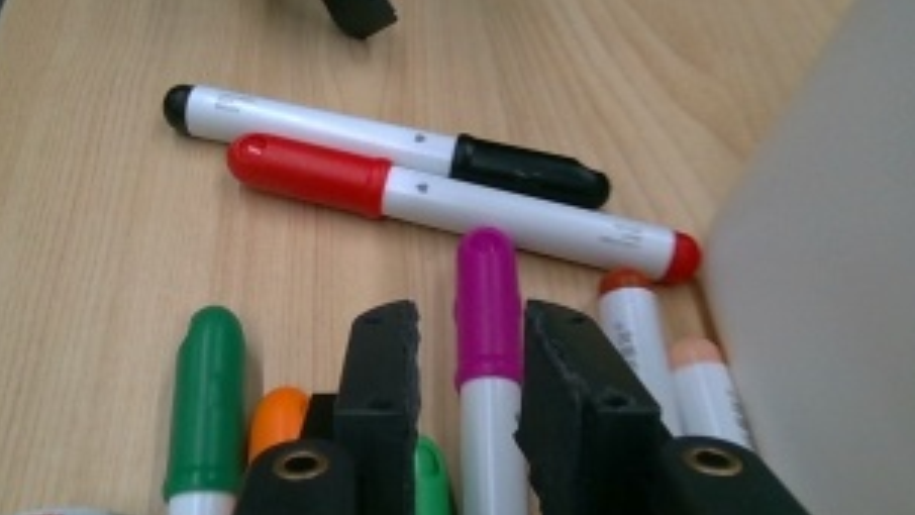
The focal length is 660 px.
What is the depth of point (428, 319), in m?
0.179
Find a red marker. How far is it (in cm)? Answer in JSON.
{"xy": [292, 168], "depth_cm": 18.4}
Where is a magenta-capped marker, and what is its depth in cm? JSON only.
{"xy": [489, 298], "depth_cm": 16.5}
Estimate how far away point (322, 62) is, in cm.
22.9
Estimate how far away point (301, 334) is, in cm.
17.3
